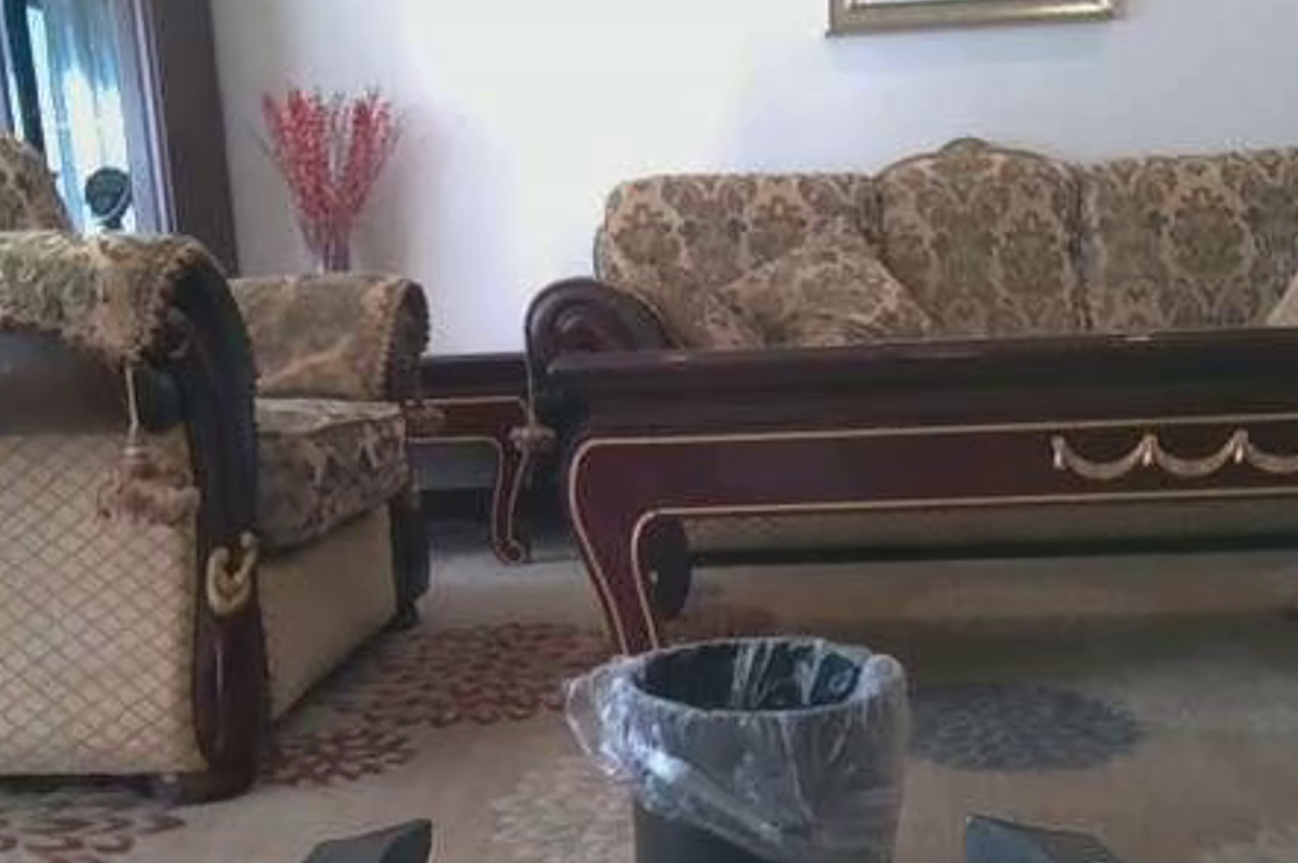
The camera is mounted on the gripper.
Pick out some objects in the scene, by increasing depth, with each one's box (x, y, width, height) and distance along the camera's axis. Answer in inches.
patterned cushion: [255, 399, 156, 153]; 63.1 in
wooden side table: [408, 352, 138, 212]; 107.9 in
patterned cushion: [711, 223, 220, 123]; 115.5 in
patterned cushion: [878, 141, 206, 197]; 121.5 in
patterned cushion: [596, 173, 282, 173]; 123.2 in

